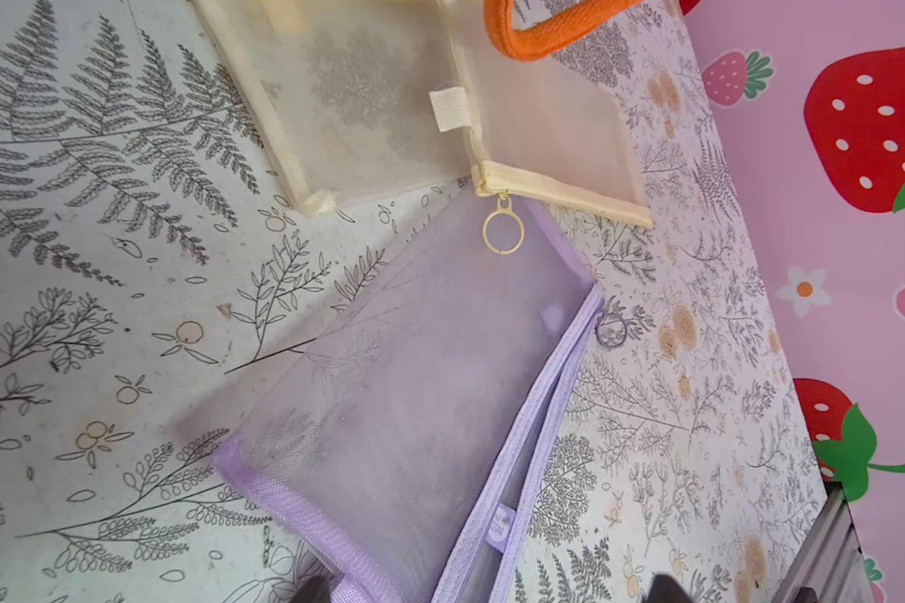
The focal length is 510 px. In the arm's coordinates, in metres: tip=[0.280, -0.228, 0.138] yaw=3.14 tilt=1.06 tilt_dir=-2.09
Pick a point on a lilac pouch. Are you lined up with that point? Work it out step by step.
Lilac pouch: pixel (391, 451)
Where the gripper would land if lowered straight down: (262, 563)
Error right in the picture ≈ 0.049 m
Error up in the picture ≈ 0.041 m
Picture right, in the arm's axes = (cos(yaw), sin(yaw)) = (cos(3.14), sin(3.14)) = (-1.000, 0.002)
Picture up, in the arm's axes = (-sin(yaw), cos(yaw)) = (-0.002, -1.000)
Move = error right · picture right + error up · picture up = 0.049 · (-1.000, 0.002) + 0.041 · (-0.002, -1.000) = (-0.049, -0.041) m
Goal = tip + move = (0.280, -0.228) + (-0.049, -0.041) = (0.231, -0.269) m
Length of the move = √((-0.049)² + (-0.041)²) = 0.064 m
Lined up (within 0.02 m)? 0.064 ≥ 0.02, so no
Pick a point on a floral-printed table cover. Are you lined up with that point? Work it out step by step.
Floral-printed table cover: pixel (64, 278)
Where the gripper would land if lowered straight down: (262, 563)
Error right in the picture ≈ -0.078 m
Error up in the picture ≈ 0.082 m
Picture right, in the arm's axes = (cos(yaw), sin(yaw)) = (cos(3.14), sin(3.14)) = (-1.000, 0.002)
Picture up, in the arm's axes = (-sin(yaw), cos(yaw)) = (-0.002, -1.000)
Move = error right · picture right + error up · picture up = -0.078 · (-1.000, 0.002) + 0.082 · (-0.002, -1.000) = (0.078, -0.082) m
Goal = tip + move = (0.280, -0.228) + (0.078, -0.082) = (0.358, -0.310) m
Length of the move = √(0.078² + (-0.082)²) = 0.113 m
Lined up (within 0.02 m)? 0.113 ≥ 0.02, so no
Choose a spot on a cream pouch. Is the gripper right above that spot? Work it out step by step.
Cream pouch: pixel (391, 105)
Where the gripper would land if lowered straight down: (262, 563)
Error right in the picture ≈ 0.030 m
Error up in the picture ≈ 0.212 m
Picture right, in the arm's axes = (cos(yaw), sin(yaw)) = (cos(3.14), sin(3.14)) = (-1.000, 0.002)
Picture up, in the arm's axes = (-sin(yaw), cos(yaw)) = (-0.002, -1.000)
Move = error right · picture right + error up · picture up = 0.030 · (-1.000, 0.002) + 0.212 · (-0.002, -1.000) = (-0.030, -0.212) m
Goal = tip + move = (0.280, -0.228) + (-0.030, -0.212) = (0.250, -0.440) m
Length of the move = √((-0.030)² + (-0.212)²) = 0.214 m
Lined up (within 0.02 m)? 0.214 ≥ 0.02, so no
